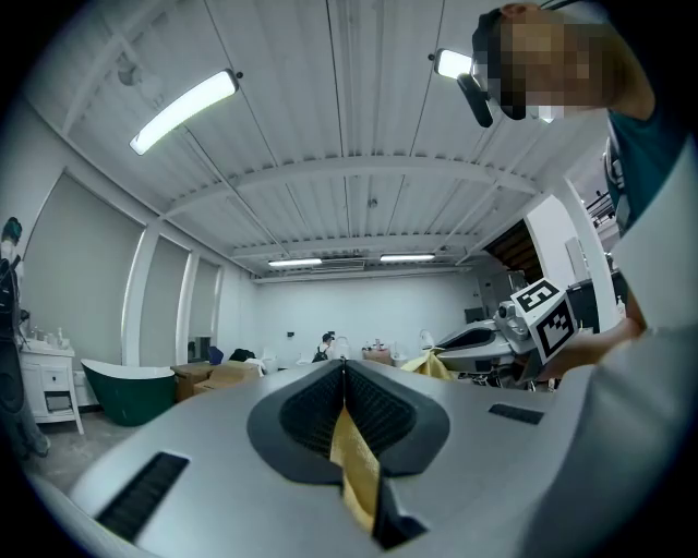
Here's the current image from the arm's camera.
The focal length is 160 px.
How far is the spot at [394, 218] from where the picture was taken in meters? Format: JSON
=> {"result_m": 2.78}
Which is nearer to the camera, would you say: the spot at [440, 251] or the spot at [371, 230]? Format: JSON
=> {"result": "spot at [371, 230]"}
Farther one, the spot at [322, 220] or the spot at [472, 237]? Format: JSON
=> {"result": "spot at [472, 237]"}
Camera-wise, the spot at [436, 244] or the spot at [328, 128], which is closer? Format: JSON
=> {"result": "spot at [328, 128]"}
